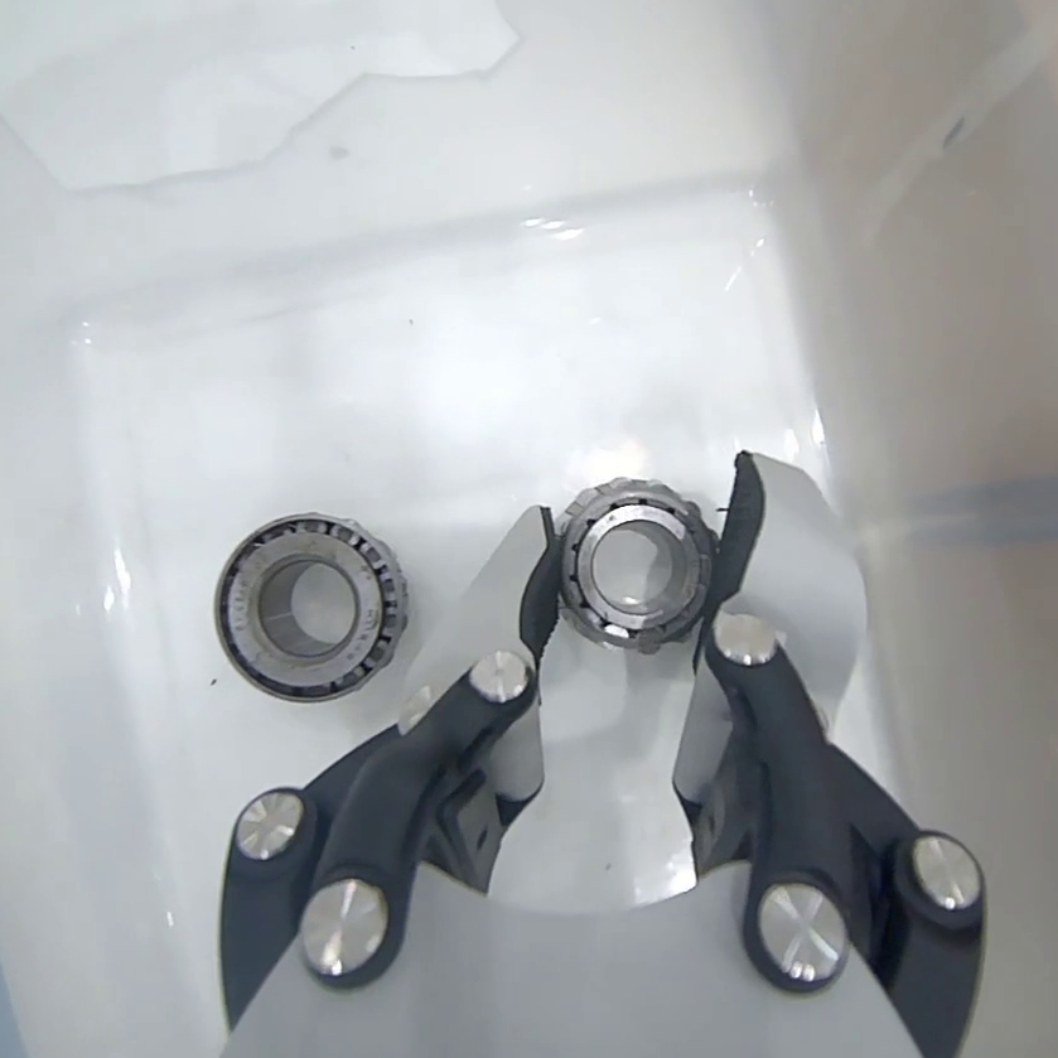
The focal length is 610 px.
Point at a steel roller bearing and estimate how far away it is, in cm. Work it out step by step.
Position in the image: (637, 581)
Endpoints: (622, 647), (646, 482)
Apparent size = sqrt((646 - 622)**2 + (647 - 482)**2) = 167 px
Real size ~ 3.3 cm
Depth = focal length * real size / apparent size = 610 * 3.3 / 167 = 12.1 cm
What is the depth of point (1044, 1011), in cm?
10.1
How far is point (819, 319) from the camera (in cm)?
13.6
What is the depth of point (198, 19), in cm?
13.9
